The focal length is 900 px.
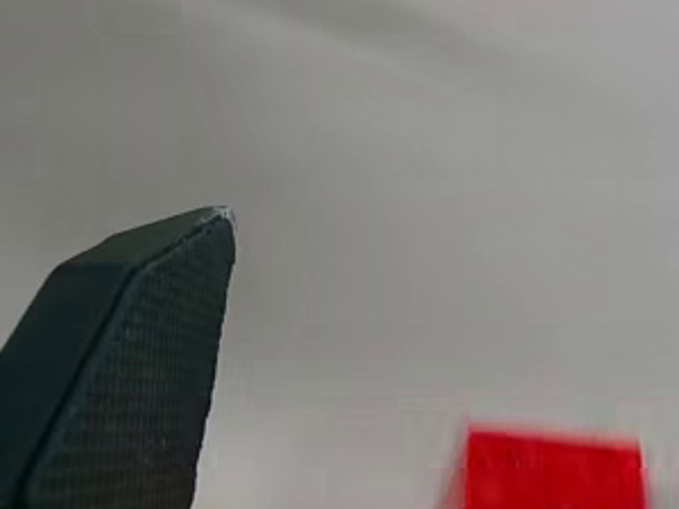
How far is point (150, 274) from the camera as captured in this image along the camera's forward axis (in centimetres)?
8.0

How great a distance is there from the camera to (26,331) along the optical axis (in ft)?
0.24

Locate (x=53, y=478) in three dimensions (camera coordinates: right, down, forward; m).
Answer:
(-0.018, 0.014, 0.064)

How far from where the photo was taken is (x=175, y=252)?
8.5 cm

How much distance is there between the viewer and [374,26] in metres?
0.25

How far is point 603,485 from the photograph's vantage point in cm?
14.2

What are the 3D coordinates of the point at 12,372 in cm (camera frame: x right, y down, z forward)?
(-2.3, 0.8, 6.9)

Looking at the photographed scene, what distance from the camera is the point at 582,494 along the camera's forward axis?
0.465 ft

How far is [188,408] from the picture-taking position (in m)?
0.09

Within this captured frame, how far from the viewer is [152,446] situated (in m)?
0.08

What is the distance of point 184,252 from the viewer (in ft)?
0.28
